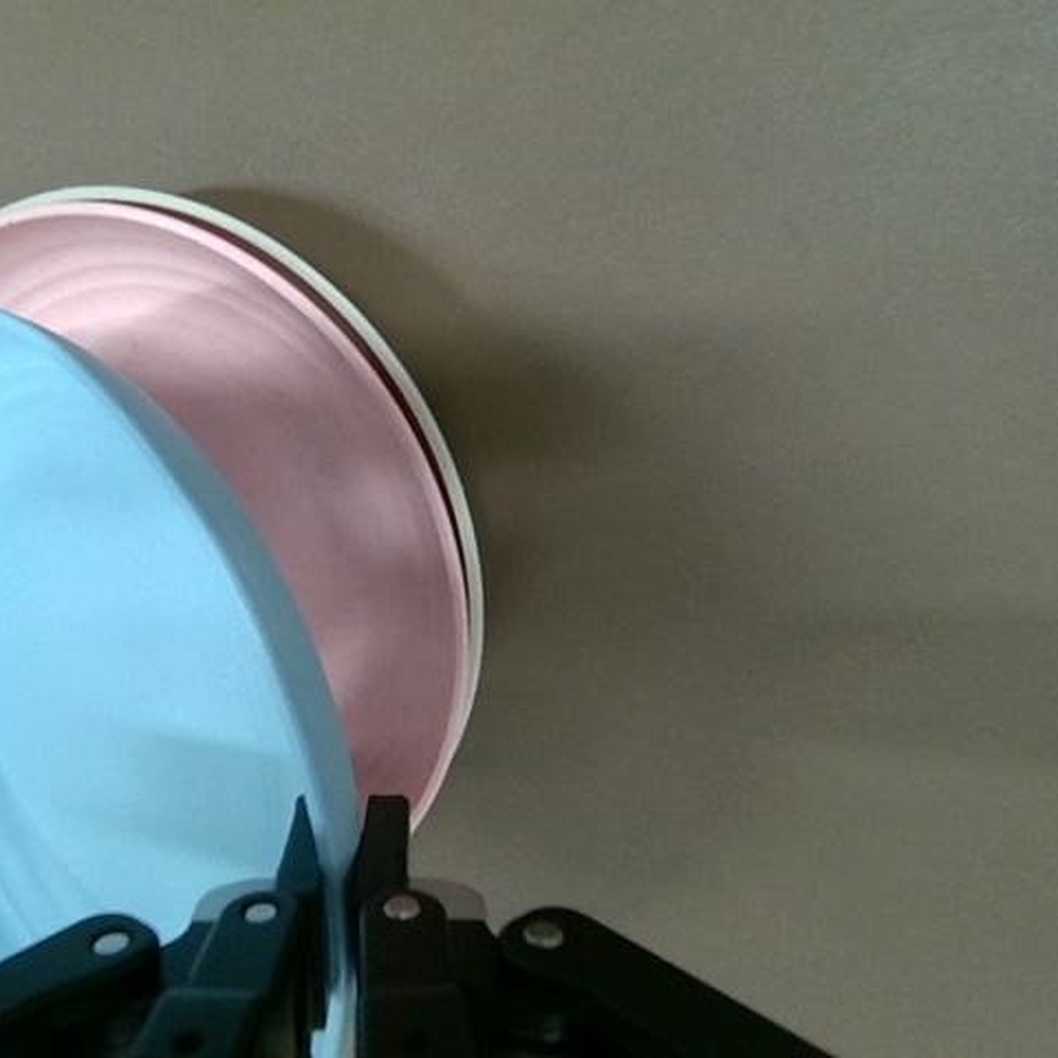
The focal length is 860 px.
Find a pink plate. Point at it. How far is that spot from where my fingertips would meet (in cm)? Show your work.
Where the fingertips would meet: at (352, 843), depth ≈ 16.4 cm
Pink plate: at (234, 342), depth ≈ 21.8 cm
Forward = object depth - fingertip depth = 21.8 - 16.4 = 5.4 cm
Right of the fingertips ≈ -3.4 cm
Down from the fingertips ≈ -10.8 cm
Distance = sqrt(forward^2 + right^2 + down^2) = sqrt(5.4^2 + (-3.4)^2 + (-10.8)^2) = 12.5 cm
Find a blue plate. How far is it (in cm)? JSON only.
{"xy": [91, 717], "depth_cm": 21.8}
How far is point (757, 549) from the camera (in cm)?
20.7
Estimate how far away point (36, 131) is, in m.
0.247
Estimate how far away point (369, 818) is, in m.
0.148
